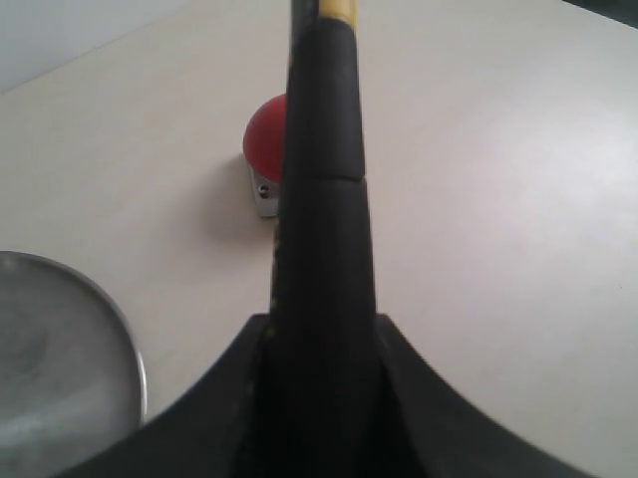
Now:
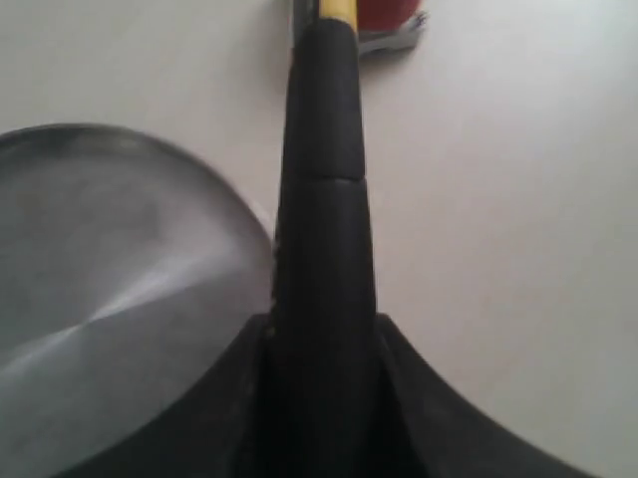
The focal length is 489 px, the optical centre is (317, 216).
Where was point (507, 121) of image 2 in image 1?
[425, 282]
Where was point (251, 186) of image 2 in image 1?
[147, 324]
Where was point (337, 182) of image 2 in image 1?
moved
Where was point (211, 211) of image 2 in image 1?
[96, 345]
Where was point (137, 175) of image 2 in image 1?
[38, 304]
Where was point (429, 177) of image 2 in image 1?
hidden
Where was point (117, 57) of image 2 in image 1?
[65, 202]
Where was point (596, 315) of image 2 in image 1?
out of view
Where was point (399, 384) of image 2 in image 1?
on the gripper
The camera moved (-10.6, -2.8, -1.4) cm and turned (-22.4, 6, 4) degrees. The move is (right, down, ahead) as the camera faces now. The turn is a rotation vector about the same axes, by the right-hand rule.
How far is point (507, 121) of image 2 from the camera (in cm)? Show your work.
Same point in image 1: (425, 282)
Lens distortion: small
With the camera's turn undone = (425, 282) rotated by (22.4, -6, -4) degrees = (371, 82)
Parallax in x = 371 - 507 = -136 px
Pixels from centre = 371 - 317 = 54 px
Depth = (focal length * move right - pixels from centre * move ahead) / parallax = (489 * (-10.6) - 54 * (-1.4)) / (-136) = (-5183.4 - (-75.6)) / (-136) = -5107.8 / (-136) = 37.6 cm
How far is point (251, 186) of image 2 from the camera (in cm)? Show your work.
Same point in image 1: (147, 324)
Lens distortion: small
With the camera's turn undone = (147, 324) rotated by (22.4, -6, -4) degrees = (91, 145)
Parallax in x = 91 - 251 = -160 px
Pixels from centre = 91 - 317 = -226 px
Depth = (focal length * move right - pixels from centre * move ahead) / parallax = (489 * (-10.6) - (-226) * (-1.4)) / (-160) = (-5183.4 - 316.4) / (-160) = -5499.8 / (-160) = 34.4 cm
